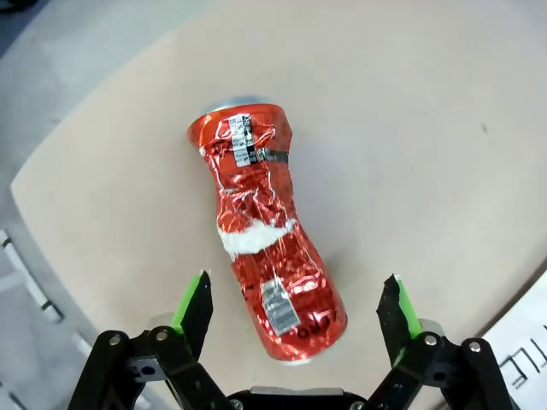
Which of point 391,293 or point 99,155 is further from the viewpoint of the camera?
point 99,155

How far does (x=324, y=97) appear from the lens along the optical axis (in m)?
0.167

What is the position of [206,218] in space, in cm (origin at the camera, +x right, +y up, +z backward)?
(-4.2, 0.1, -17.4)

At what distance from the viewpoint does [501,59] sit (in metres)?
0.166

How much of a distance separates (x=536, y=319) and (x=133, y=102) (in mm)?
294

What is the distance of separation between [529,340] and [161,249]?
244 millimetres

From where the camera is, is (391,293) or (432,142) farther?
(432,142)

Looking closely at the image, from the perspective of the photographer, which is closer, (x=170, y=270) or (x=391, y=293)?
(x=391, y=293)

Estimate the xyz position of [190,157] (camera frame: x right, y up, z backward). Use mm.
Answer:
(-52, 37, -171)

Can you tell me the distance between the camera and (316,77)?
0.544 feet

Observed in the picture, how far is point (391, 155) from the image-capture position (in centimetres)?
17.3

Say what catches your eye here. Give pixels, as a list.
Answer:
- red can [261, 231]

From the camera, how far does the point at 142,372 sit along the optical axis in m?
0.089

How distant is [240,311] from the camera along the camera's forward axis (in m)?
0.180

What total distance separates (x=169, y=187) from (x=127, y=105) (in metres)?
0.059

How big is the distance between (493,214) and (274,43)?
0.182m

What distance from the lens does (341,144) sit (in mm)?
171

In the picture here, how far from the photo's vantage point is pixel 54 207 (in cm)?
16.7
